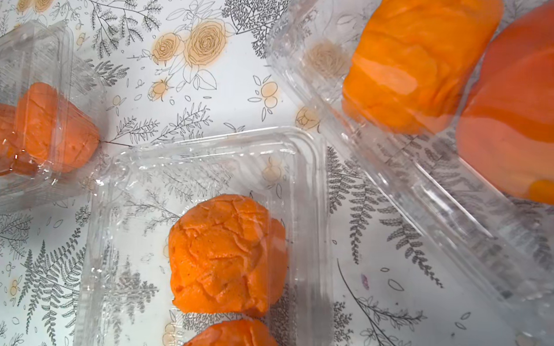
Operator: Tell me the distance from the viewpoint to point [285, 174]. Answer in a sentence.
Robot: Looking through the camera, point [285, 174] is about 20.6 centimeters away.
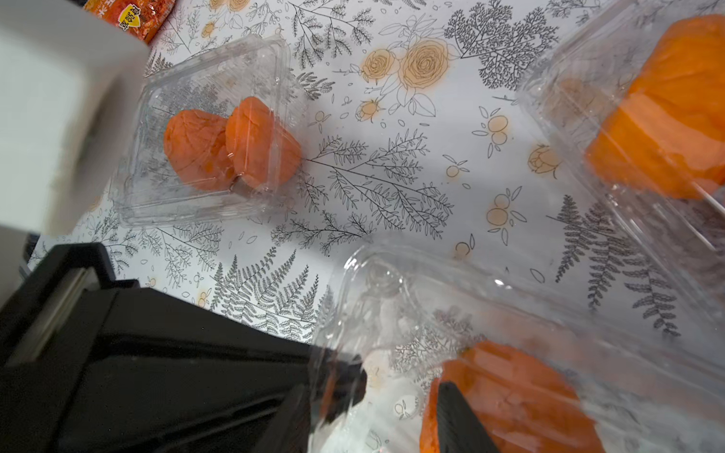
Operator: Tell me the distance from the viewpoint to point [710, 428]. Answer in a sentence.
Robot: Looking through the camera, point [710, 428] is about 15.0 centimeters away.
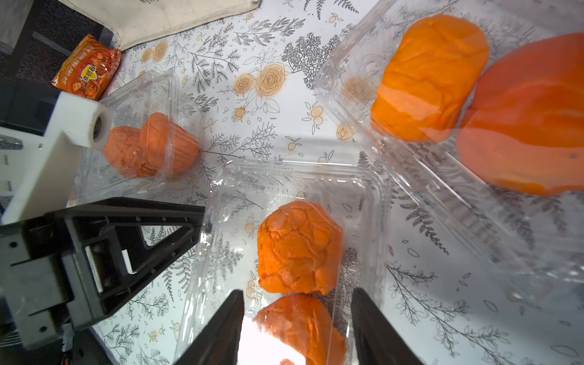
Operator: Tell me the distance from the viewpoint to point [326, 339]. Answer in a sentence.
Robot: Looking through the camera, point [326, 339] is about 13.4 centimeters away.
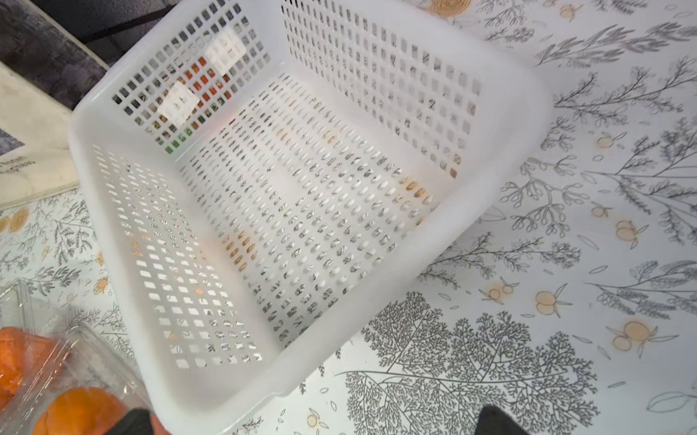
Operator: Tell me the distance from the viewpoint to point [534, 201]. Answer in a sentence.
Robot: Looking through the camera, point [534, 201] is about 27.0 centimeters away.
